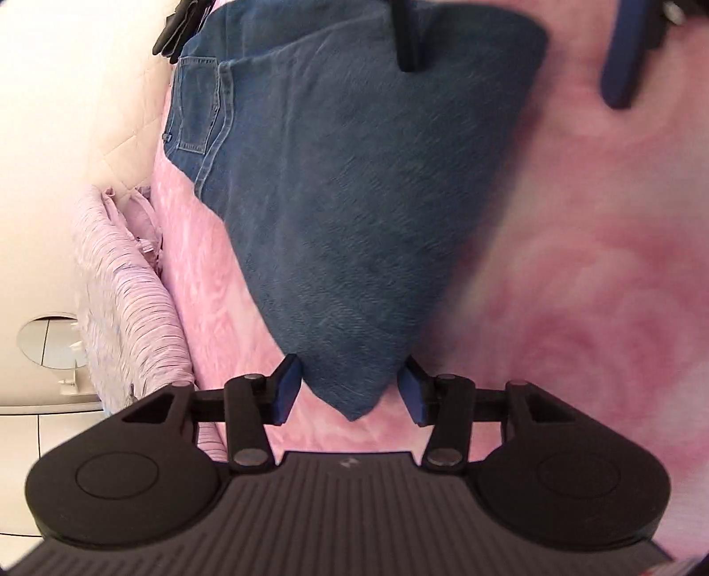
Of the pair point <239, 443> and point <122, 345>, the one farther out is point <122, 345>.
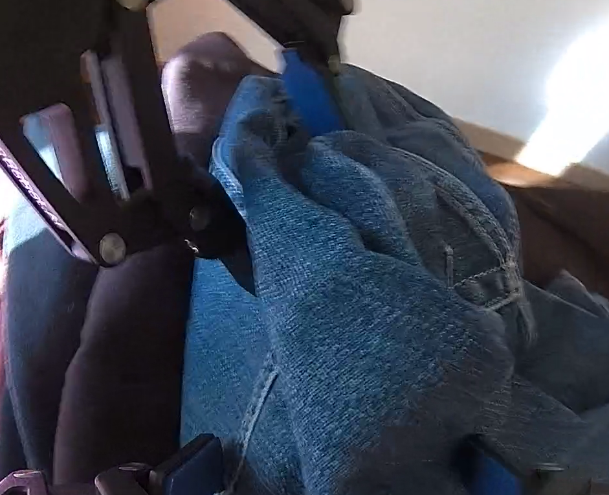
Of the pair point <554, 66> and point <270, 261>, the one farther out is point <554, 66>.
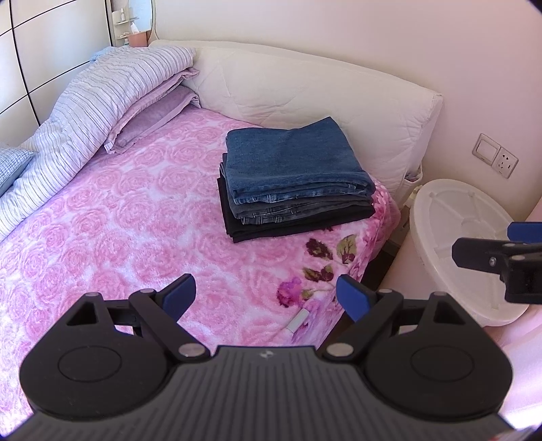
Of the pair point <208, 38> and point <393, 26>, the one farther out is point <208, 38>.
